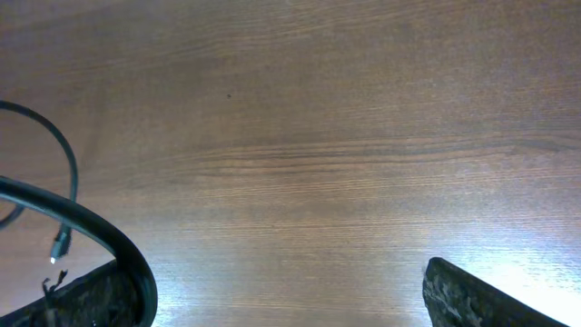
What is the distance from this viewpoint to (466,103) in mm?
337

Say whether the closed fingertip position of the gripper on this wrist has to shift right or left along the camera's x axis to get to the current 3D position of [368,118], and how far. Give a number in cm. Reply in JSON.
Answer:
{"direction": "right", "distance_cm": 9.8}

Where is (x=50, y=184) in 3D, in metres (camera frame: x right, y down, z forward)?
(-0.368, 0.034, 0.452)

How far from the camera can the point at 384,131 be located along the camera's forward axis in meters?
0.355

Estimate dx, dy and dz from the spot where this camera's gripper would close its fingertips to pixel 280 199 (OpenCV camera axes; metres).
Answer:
(-0.010, 0.012, 0.284)

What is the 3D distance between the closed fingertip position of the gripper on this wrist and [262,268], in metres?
0.307

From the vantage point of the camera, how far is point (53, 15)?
456 millimetres

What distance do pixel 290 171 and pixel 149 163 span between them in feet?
0.673

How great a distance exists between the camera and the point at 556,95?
12.56 inches

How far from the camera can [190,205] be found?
0.404m

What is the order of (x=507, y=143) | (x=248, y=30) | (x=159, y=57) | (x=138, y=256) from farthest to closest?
(x=159, y=57) → (x=248, y=30) → (x=507, y=143) → (x=138, y=256)

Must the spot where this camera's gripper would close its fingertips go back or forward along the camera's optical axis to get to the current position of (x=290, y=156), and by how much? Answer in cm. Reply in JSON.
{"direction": "forward", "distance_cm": 28.2}

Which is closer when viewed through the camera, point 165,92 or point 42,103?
point 165,92

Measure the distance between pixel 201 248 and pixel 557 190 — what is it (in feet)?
1.402

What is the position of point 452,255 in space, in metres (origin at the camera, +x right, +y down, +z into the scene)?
(0.190, 0.107, 0.337)

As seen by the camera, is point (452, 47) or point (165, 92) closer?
point (452, 47)

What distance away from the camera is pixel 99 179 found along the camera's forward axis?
17.09 inches

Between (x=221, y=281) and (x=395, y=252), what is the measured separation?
0.743ft

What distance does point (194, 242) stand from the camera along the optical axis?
0.402m

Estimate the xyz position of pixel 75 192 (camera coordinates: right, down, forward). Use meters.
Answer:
(-0.321, 0.044, 0.442)

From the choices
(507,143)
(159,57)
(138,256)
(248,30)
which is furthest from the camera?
(159,57)

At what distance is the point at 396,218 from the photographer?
0.350 metres

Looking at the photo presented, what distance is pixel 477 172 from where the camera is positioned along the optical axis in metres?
0.333

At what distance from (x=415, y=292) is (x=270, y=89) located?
0.305 meters

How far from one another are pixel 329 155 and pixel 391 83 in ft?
0.377

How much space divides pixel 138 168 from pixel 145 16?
22.0 cm
